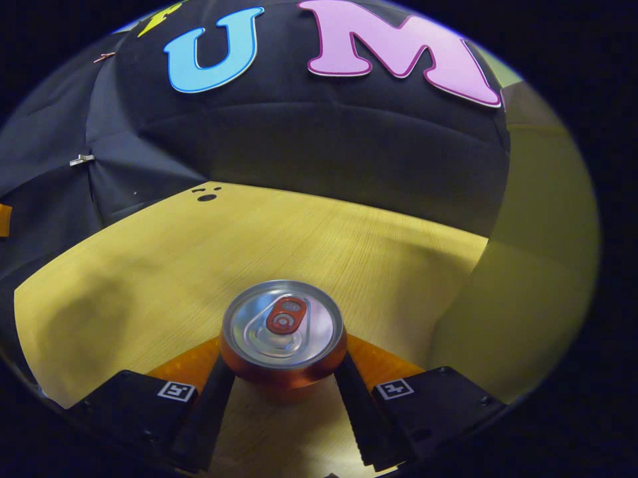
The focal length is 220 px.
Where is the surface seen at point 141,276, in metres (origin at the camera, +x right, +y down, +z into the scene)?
(-0.267, 0.065, 0.237)

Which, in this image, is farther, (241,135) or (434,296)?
(241,135)

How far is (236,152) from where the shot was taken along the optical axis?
1.597ft

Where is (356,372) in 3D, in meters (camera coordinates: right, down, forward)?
(0.022, 0.075, 0.087)

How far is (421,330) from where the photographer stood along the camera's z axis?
20.3cm

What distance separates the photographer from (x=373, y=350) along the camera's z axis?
11.2 cm

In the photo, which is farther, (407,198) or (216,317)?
(407,198)

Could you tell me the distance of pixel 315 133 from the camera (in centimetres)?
39.0

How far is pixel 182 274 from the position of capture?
0.838 feet

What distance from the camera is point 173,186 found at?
57.9cm

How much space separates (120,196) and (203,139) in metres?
0.45

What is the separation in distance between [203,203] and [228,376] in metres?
0.50

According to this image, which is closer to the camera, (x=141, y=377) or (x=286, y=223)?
(x=141, y=377)

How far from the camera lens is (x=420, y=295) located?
0.833 feet

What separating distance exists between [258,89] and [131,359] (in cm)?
56.3

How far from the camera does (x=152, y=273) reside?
246 mm

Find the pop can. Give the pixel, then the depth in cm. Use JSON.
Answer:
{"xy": [282, 338], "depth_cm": 8.2}
